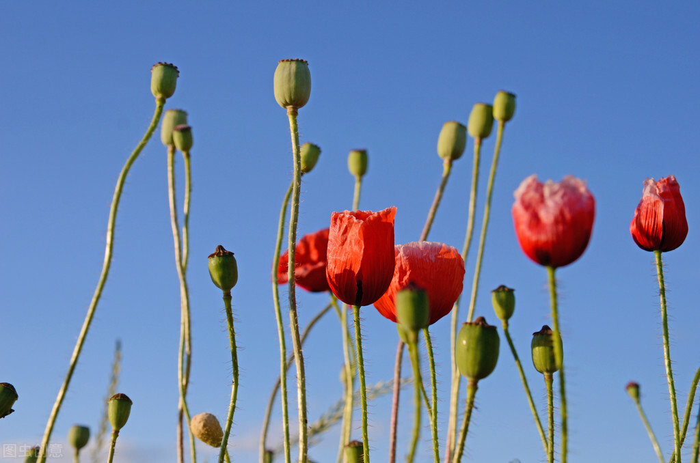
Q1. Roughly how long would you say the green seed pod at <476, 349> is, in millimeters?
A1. Approx. 19 millimeters

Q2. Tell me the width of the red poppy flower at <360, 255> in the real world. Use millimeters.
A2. Approx. 23 millimeters

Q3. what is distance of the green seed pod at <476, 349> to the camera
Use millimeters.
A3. Approx. 343 millimeters

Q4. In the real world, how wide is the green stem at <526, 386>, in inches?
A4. Approx. 0.1 inches

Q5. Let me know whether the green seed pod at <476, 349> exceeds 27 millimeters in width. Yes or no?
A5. No

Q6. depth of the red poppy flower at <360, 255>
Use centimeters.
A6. Approx. 39.1 centimeters

